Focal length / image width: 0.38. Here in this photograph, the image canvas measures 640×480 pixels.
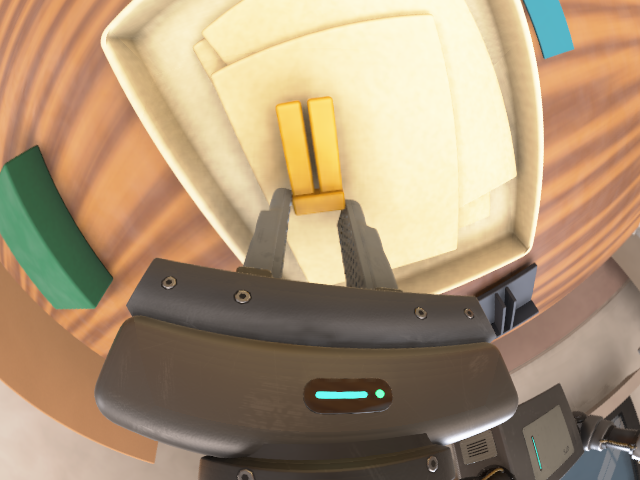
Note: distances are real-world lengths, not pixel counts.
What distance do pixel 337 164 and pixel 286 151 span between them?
28 mm

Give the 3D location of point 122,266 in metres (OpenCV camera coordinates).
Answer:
(-0.238, 0.032, 0.226)

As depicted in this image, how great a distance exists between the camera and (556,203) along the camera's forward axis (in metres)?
0.19

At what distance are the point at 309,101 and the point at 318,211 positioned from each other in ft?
0.20

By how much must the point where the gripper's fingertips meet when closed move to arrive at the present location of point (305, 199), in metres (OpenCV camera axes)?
(-0.005, -0.002, -0.017)

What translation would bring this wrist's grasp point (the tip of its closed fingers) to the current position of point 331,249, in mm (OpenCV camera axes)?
(12, 28, 40)

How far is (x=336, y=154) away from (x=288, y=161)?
2.6 cm

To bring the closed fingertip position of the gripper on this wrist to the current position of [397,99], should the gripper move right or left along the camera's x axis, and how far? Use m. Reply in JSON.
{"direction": "right", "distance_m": 0.049}

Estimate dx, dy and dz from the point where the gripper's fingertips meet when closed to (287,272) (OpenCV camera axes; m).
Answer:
(-0.028, 0.051, 0.080)

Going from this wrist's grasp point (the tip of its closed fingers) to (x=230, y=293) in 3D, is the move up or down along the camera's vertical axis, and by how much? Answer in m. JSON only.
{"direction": "down", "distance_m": 0.034}

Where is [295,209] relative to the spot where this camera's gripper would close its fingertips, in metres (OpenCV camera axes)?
(-0.011, 0.003, -0.013)

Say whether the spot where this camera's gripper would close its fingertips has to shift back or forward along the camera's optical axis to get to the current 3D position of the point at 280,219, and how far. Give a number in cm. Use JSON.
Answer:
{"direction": "back", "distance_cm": 3.9}

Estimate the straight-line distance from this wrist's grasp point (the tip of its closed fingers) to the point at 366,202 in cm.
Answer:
3.9

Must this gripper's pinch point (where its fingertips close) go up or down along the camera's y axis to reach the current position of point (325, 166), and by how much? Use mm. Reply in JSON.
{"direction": "up", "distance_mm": 19}

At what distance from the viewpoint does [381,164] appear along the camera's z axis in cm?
15.0

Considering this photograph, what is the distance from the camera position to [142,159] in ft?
0.51

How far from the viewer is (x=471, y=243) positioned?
0.721 feet

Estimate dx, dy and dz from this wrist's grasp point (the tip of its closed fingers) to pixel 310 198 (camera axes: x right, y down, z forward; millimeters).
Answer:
(-3, -3, -17)

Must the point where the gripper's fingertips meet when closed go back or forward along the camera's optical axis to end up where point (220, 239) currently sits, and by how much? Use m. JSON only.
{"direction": "forward", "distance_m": 0.057}

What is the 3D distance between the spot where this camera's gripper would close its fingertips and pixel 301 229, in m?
0.03
